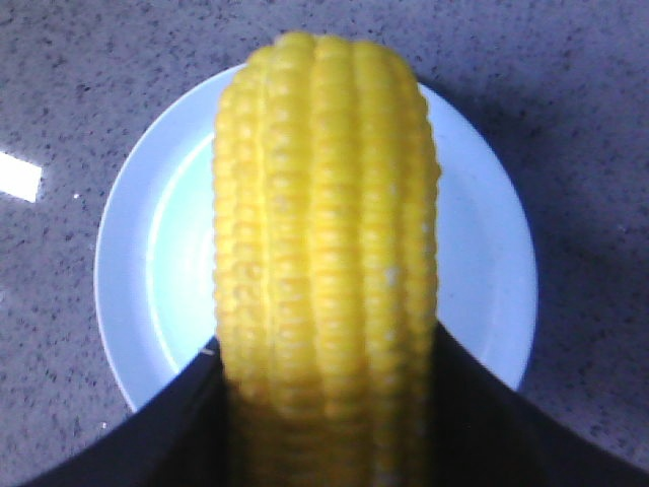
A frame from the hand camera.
From the look of it, pixel (535, 122) is 20.3 centimetres from the camera.
Between pixel (630, 218) and pixel (178, 192), the one lying at greater depth is pixel (178, 192).
The estimated distance from pixel (165, 395) to pixel (178, 192) is 16.2 centimetres.
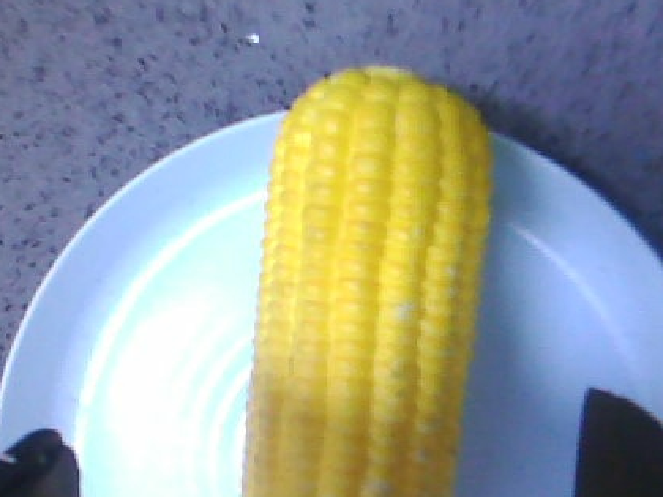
From the look of it, pixel (592, 464) is 11.2 centimetres from the camera.
The estimated distance from pixel (163, 452) to pixel (138, 250) is 5.6 centimetres.
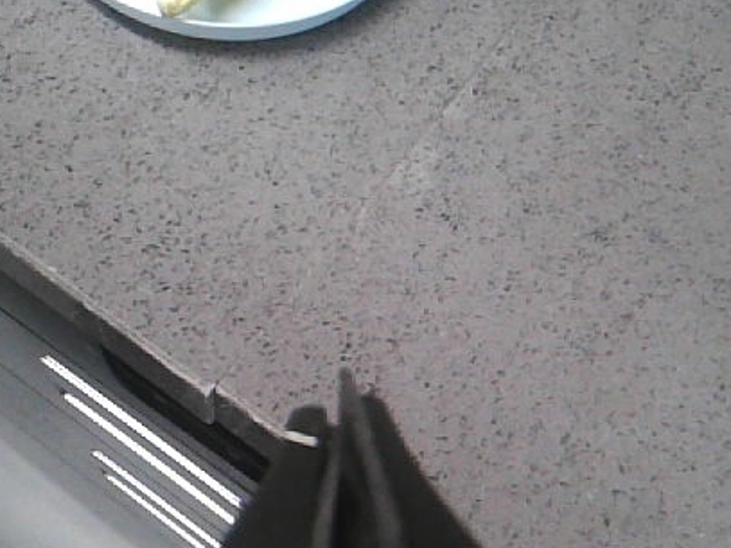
From the look of it, pixel (638, 437) is 32.9 centimetres from the camera.
The estimated distance from pixel (651, 356) to pixel (354, 227) is 12.3 centimetres.
